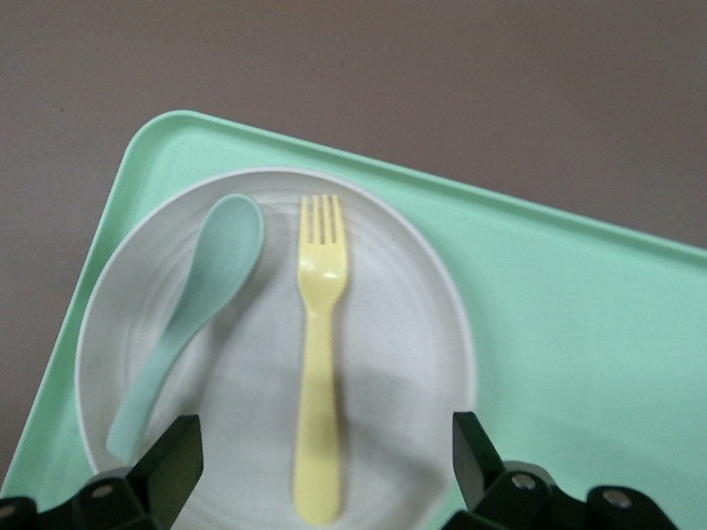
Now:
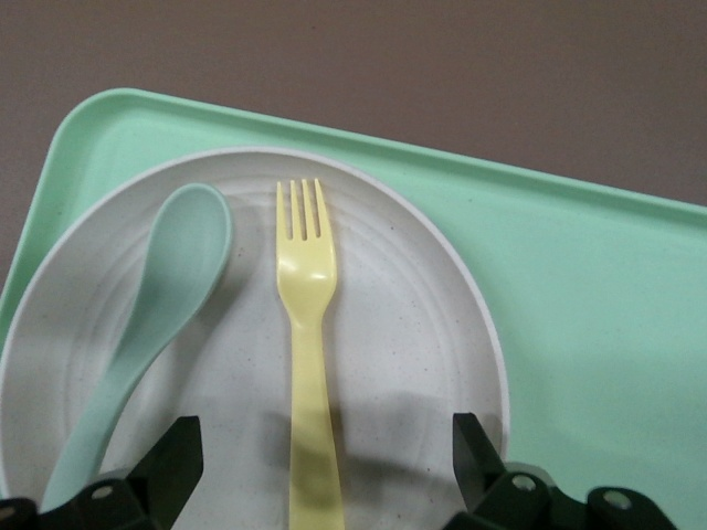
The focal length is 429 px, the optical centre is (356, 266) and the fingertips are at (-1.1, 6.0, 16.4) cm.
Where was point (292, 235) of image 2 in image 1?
[312, 240]
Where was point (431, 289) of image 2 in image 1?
[423, 292]
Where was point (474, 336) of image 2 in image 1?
[453, 333]
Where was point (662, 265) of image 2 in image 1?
[624, 285]
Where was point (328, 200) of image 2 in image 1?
[344, 213]
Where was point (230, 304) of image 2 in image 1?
[259, 292]
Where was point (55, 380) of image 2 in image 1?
[119, 343]
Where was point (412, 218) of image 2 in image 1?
[407, 233]
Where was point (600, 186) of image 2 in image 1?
[575, 215]
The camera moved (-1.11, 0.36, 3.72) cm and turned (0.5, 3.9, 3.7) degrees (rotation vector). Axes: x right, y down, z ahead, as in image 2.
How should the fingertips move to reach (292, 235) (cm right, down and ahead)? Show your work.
Match in image 1: (312, 240)
Lens distortion: small
Corrected for the turn = (312, 240) rotated by (-0.5, -3.9, -3.7) degrees = (281, 247)
Parallax in y = 247 - 235 = 12 px
Pixels from centre = 247 - 266 = -19 px
Depth = (focal length * move down - pixels from centre * move ahead) / parallax = (429 * 0.36 - (-19) * 3.72) / 12 = (154.44 - (-70.68)) / 12 = 225.12 / 12 = 18.8 cm
Right of the camera = (x - centre x) * depth / focal length = (292 - 356) * 18.8 / 429 = -2.8 cm
Down from the camera = (y - centre y) * depth / focal length = (235 - 266) * 18.8 / 429 = -1.4 cm
Offset = (right, down, depth) - fingertips = (-2.8, -1.4, 18.8) - (-1.1, 6.0, 16.4) = (-1.7, -7.4, 2.4) cm
Between the fingers? no
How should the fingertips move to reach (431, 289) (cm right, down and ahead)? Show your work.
Match in image 1: (423, 292)
Lens distortion: small
Corrected for the turn = (423, 292) rotated by (-0.5, -3.9, -3.7) degrees = (395, 292)
Parallax in x = 395 - 431 = -36 px
Pixels from centre = 395 - 356 = 39 px
Depth = (focal length * move right - pixels from centre * move ahead) / parallax = (429 * (-1.11) - 39 * 3.72) / (-36) = (-476.19 - 145.08) / (-36) = -621.27 / (-36) = 17.3 cm
Right of the camera = (x - centre x) * depth / focal length = (431 - 356) * 17.3 / 429 = 3.0 cm
Down from the camera = (y - centre y) * depth / focal length = (289 - 266) * 17.3 / 429 = 0.9 cm
Offset = (right, down, depth) - fingertips = (3.0, 0.9, 17.3) - (-1.1, 6.0, 16.4) = (4.1, -5.1, 0.9) cm
Between the fingers? no
